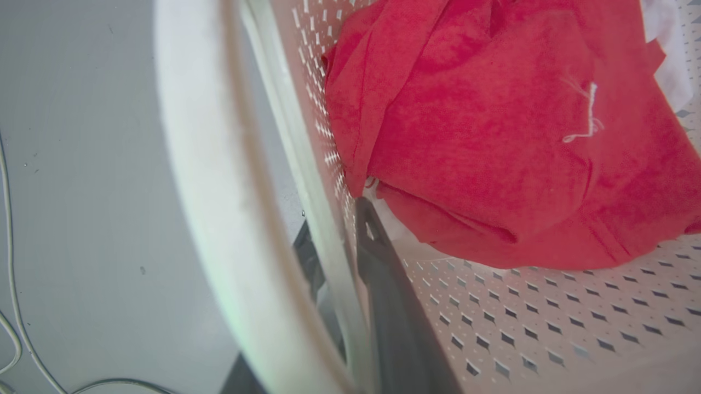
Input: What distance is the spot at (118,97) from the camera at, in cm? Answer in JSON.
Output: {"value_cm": 25.5}
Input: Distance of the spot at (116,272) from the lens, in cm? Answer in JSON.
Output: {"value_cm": 28.9}
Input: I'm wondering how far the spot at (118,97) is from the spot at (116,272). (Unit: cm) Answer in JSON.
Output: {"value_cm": 19.0}
